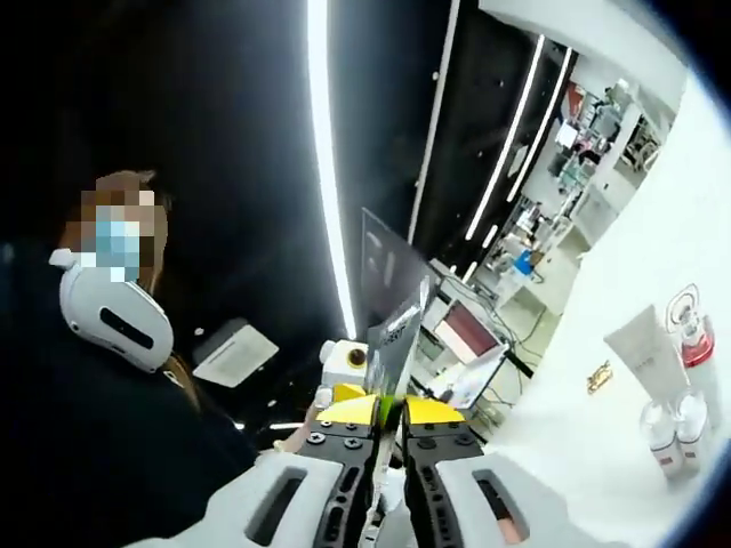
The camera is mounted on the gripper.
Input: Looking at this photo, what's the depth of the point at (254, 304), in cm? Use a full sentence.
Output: The point at (254, 304) lies at roughly 248.7cm from the camera.
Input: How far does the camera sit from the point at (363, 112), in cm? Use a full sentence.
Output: The camera sees the point at (363, 112) at a depth of 184.1cm.
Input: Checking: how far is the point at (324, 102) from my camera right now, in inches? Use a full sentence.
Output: The point at (324, 102) appears at a camera distance of 49.7in.
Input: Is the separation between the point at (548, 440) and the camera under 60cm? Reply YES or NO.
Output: YES
